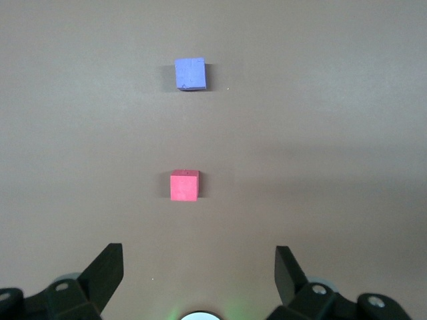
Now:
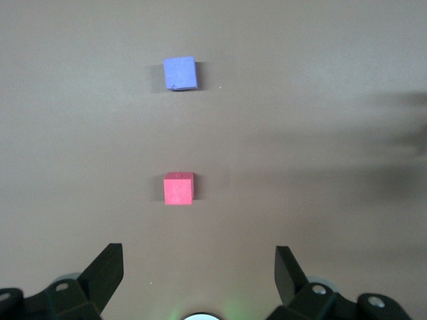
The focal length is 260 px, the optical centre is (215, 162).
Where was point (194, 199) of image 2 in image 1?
[199, 196]
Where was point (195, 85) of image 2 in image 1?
[204, 86]
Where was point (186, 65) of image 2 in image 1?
[196, 65]
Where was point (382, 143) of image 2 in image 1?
[384, 148]
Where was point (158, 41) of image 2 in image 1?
[170, 42]
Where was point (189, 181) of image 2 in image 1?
[195, 178]
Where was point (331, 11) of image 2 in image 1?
[336, 19]
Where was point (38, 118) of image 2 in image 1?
[51, 112]
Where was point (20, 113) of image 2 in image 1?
[34, 107]
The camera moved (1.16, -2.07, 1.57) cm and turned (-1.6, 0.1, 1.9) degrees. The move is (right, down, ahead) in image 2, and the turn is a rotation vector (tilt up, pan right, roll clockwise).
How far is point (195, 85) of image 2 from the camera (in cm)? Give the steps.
Match in image 1: (204, 86)
Lens distortion: small
With the camera's turn undone = (204, 86) rotated by (1.6, -0.1, -1.9) degrees = (201, 78)
Parallax in y = 78 - 85 = -7 px, too small to triangulate
Depth ≈ 52.4 cm
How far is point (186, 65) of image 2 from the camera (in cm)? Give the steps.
Match in image 1: (196, 65)
Lens distortion: small
With the camera's turn undone = (196, 65) rotated by (1.6, -0.1, -1.9) degrees = (192, 57)
Parallax in y = 57 - 65 = -8 px, too small to triangulate
Depth ≈ 51.3 cm
